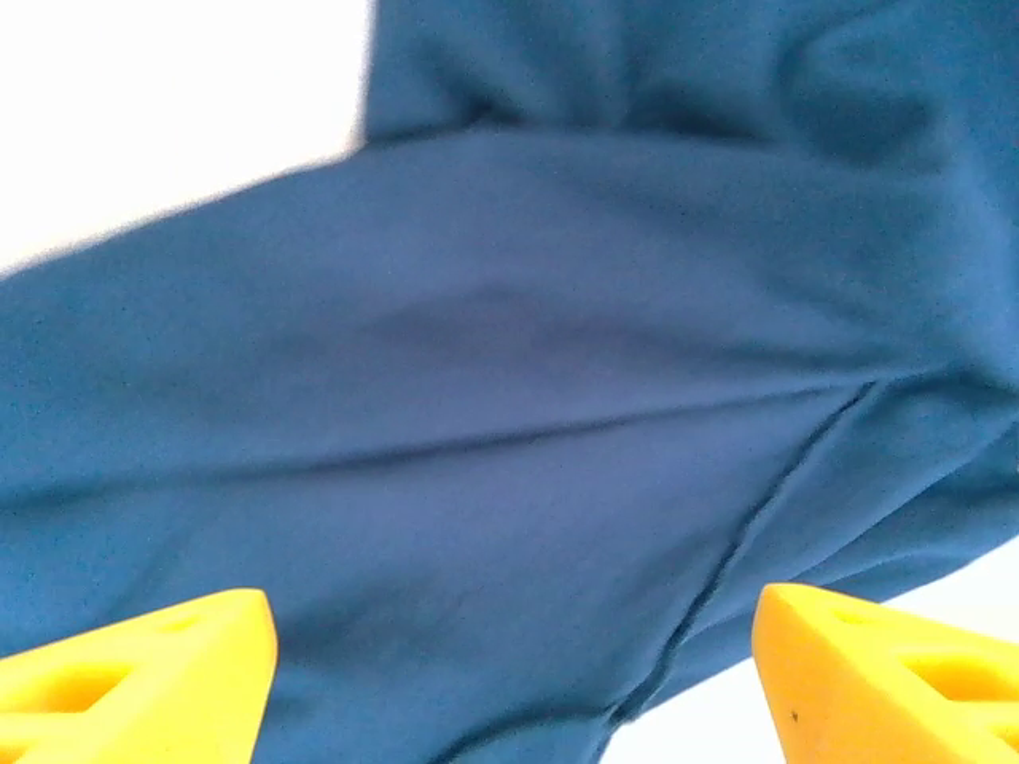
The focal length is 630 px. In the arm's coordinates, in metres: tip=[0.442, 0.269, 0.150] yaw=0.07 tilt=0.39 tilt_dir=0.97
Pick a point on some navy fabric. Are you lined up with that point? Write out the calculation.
Navy fabric: at (634, 341)
Spot straight below the gripper: (427, 451)
Offset right in the image ≈ 0.067 m
Offset up in the image ≈ 0.030 m
Image right, in the arm's axes = (cos(yaw), sin(yaw)) = (cos(0.07), sin(0.07)) = (0.998, 0.070)
Image up, in the arm's axes = (-sin(yaw), cos(yaw)) = (-0.070, 0.998)
Move = offset right * image right + offset up * image up = 0.067 * (0.998, 0.070) + 0.030 * (-0.070, 0.998) = (0.065, 0.035) m
Target = tip + move = (0.442, 0.269) + (0.065, 0.035) = (0.507, 0.304) m
Distance to move = sqrt(0.065^2 + 0.035^2) = 0.074 m
Lined up (within 0.02 m)? 0.074 >= 0.02, so no
